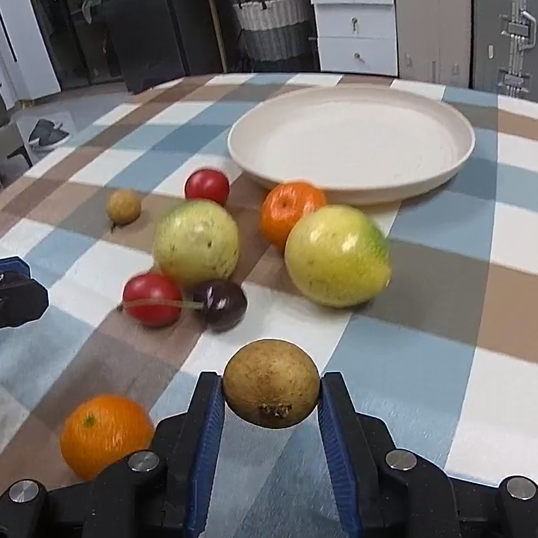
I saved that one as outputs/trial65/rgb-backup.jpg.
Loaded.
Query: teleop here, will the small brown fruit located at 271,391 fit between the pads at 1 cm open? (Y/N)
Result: N
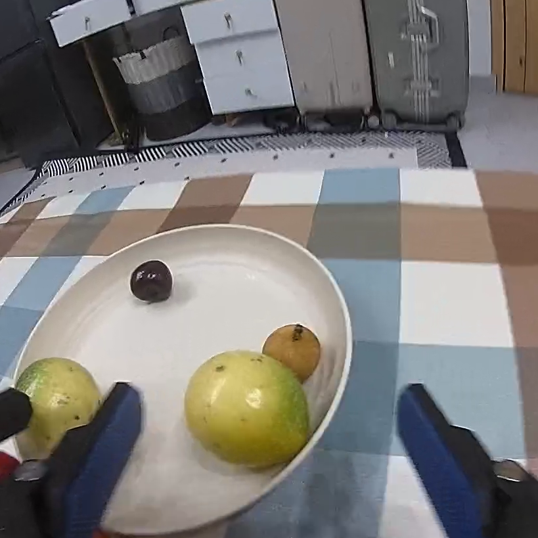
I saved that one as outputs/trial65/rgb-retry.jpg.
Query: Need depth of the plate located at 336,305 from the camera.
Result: 20.0 cm.
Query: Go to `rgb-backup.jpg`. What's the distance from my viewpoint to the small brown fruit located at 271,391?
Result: Somewhere near 10.7 cm.
